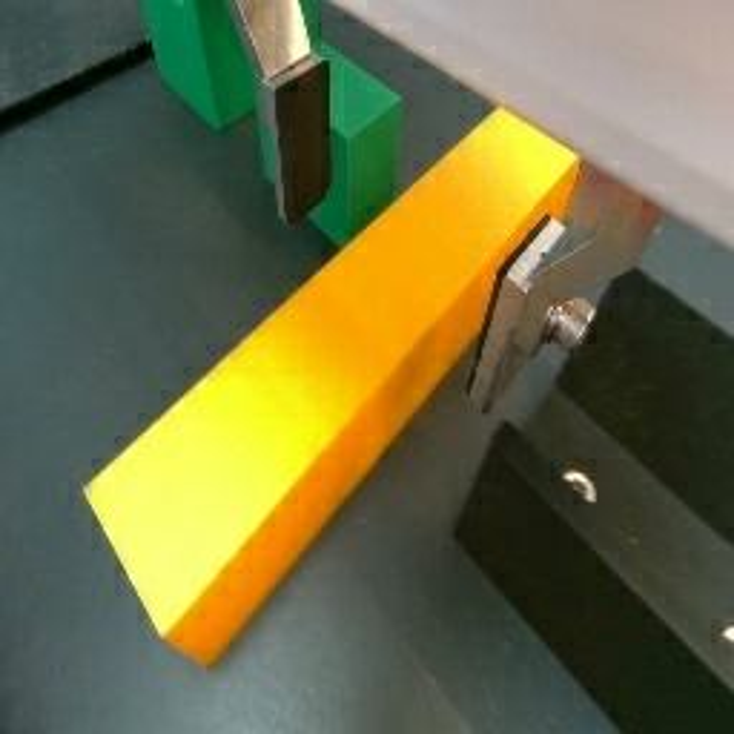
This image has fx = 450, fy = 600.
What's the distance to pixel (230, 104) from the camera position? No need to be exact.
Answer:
24 cm.
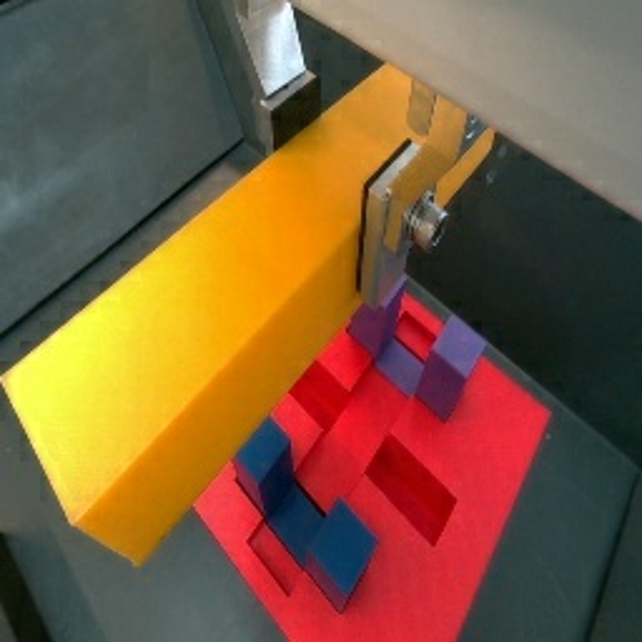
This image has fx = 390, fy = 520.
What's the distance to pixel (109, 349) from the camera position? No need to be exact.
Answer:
9 cm.
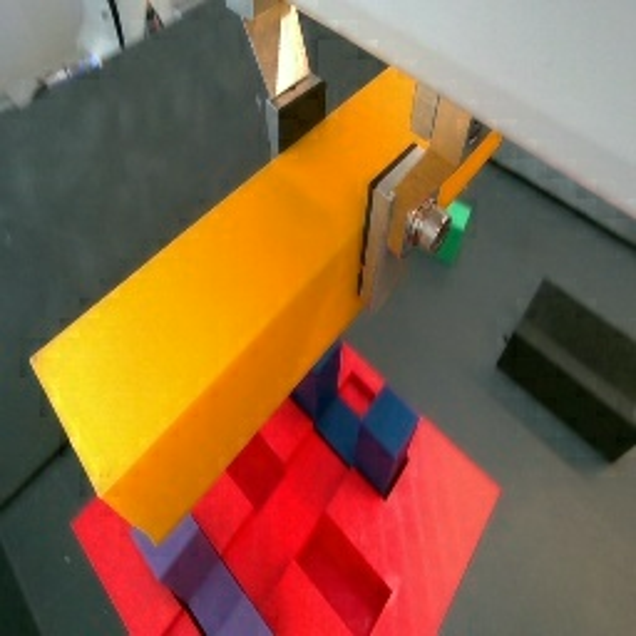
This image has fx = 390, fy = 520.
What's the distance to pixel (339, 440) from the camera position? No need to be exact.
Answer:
32 cm.
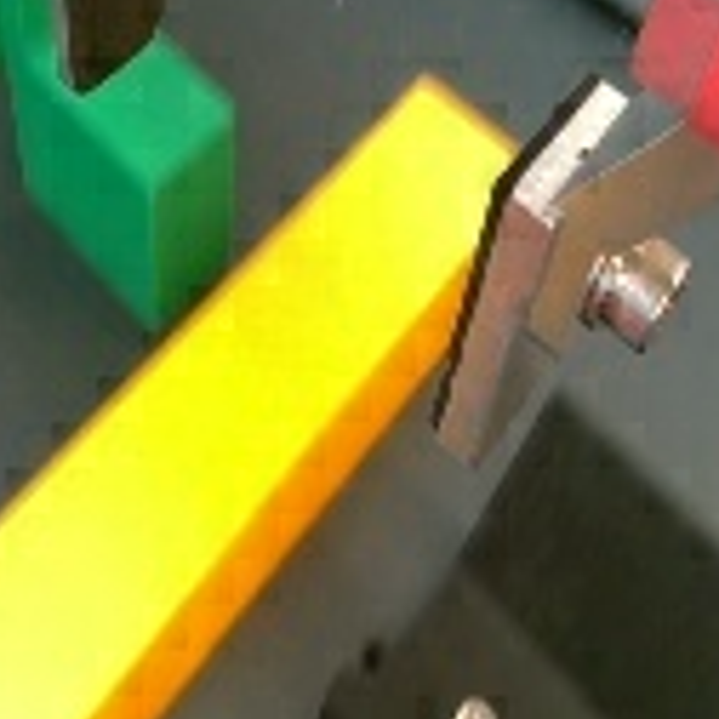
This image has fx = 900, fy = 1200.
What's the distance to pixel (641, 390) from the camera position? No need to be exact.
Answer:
27 cm.
